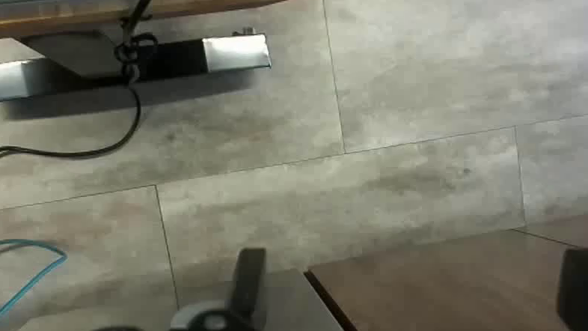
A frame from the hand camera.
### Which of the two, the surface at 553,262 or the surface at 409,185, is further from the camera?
I think the surface at 409,185.

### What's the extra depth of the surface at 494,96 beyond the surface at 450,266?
I'd say 34 centimetres.

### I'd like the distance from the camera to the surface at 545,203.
Somewhere near 143 centimetres.

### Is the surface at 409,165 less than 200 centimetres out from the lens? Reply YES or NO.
YES

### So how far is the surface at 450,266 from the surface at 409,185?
Approximately 34 centimetres.

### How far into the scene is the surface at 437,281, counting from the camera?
97 centimetres, roughly.

